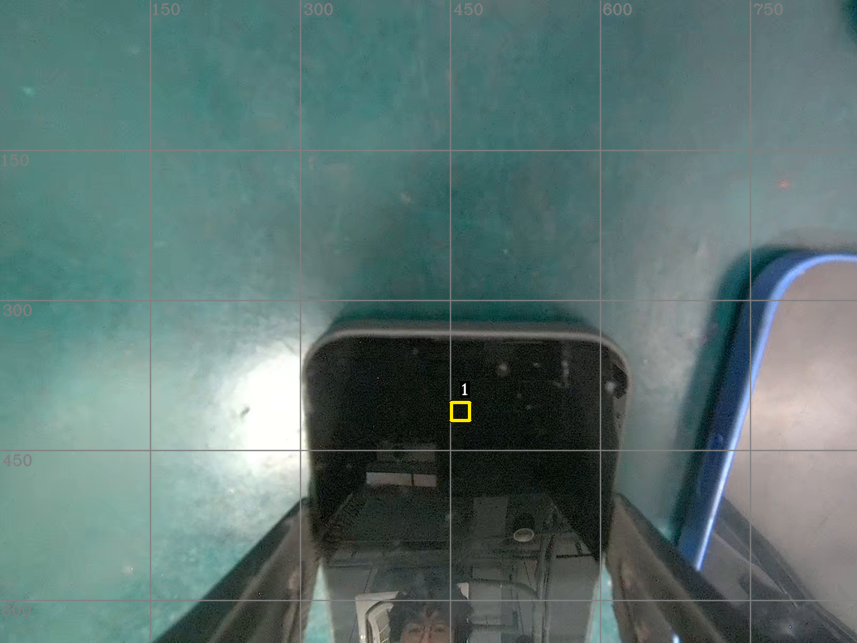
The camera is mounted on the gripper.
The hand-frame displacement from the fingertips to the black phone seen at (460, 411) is 0.3 centimetres to the right, 3.2 centimetres up and 0.5 centimetres forward.
